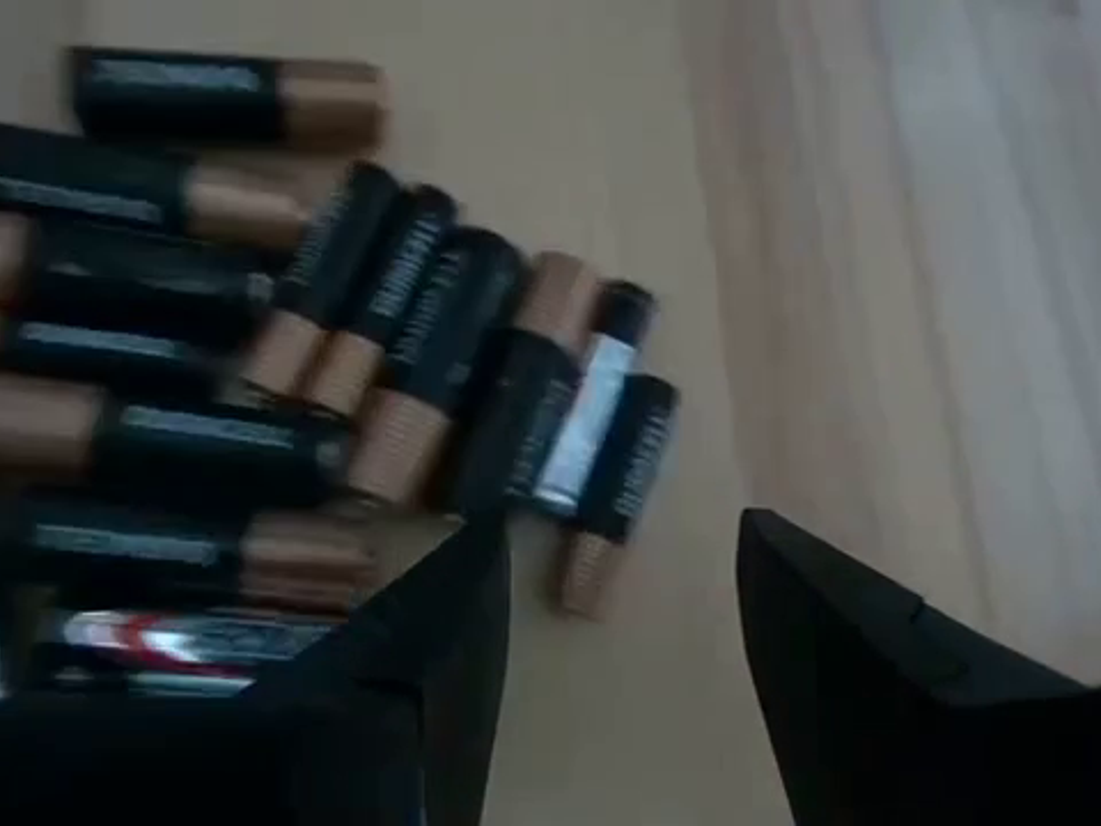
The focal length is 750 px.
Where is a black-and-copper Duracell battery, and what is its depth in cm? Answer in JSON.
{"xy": [152, 95], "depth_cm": 11.8}
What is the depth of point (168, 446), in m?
0.106
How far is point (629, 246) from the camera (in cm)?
14.5
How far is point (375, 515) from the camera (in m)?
0.122
